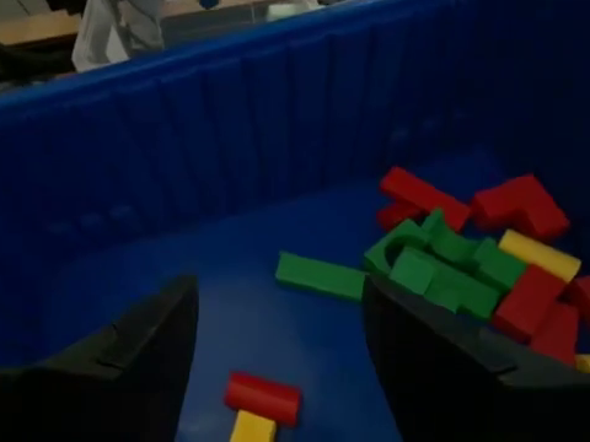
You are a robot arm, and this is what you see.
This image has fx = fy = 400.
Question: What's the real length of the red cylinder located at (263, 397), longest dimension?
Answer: 57 millimeters

